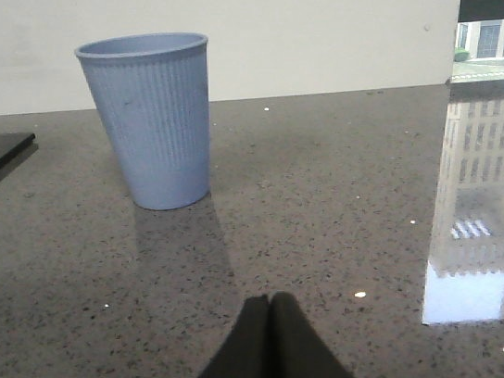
Could you tell me whether the pale blue ribbed cup would fit into a gap 0.1 m wide? Reply YES or NO.
YES
How long is the pale blue ribbed cup in reality, in metres?
0.122 m
